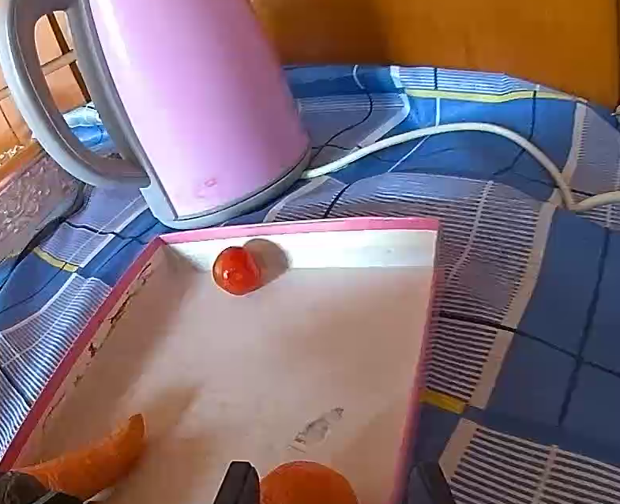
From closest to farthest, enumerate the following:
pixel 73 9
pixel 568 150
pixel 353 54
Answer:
1. pixel 73 9
2. pixel 568 150
3. pixel 353 54

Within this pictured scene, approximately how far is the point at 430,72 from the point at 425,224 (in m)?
0.24

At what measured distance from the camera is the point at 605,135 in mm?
322

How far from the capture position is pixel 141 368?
256 mm

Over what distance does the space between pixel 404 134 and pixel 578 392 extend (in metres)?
0.25

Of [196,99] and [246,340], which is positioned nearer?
[246,340]

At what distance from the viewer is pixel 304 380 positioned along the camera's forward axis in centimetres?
21.9

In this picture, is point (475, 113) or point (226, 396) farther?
point (475, 113)

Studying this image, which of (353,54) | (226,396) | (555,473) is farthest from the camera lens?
(353,54)

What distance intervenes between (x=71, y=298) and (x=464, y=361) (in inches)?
12.06

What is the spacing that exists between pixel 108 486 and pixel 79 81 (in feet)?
2.42

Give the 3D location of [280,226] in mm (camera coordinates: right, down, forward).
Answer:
(-17, -15, 283)

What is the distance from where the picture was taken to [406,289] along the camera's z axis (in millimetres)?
246

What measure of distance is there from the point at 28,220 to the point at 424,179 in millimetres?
411

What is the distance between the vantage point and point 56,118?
0.921 feet

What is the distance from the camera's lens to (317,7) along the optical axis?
45.4cm

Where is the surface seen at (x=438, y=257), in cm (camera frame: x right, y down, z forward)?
(5.9, 0.1, 22.0)

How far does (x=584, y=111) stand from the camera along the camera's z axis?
1.109 ft

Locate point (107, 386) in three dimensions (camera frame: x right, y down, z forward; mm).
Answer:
(-115, 71, 247)

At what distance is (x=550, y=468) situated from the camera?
15.7 cm

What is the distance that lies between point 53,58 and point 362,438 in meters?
0.82

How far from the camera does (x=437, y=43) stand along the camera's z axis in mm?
413
